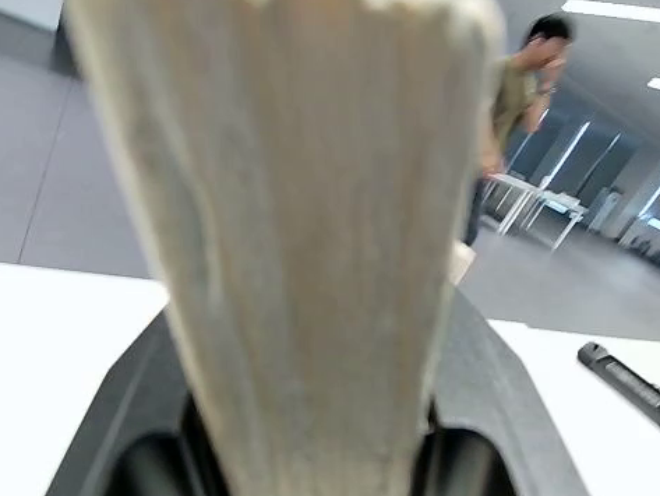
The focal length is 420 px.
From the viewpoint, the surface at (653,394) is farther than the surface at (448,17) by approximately 0.606 meters.
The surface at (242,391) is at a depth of 0.057 meters.
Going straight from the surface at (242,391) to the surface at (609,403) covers 0.730 meters.
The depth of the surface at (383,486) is 0.063 meters.
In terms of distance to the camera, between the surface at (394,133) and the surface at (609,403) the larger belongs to the surface at (609,403).
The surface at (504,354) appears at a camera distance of 0.066 meters.
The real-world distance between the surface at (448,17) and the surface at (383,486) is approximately 0.062 meters.
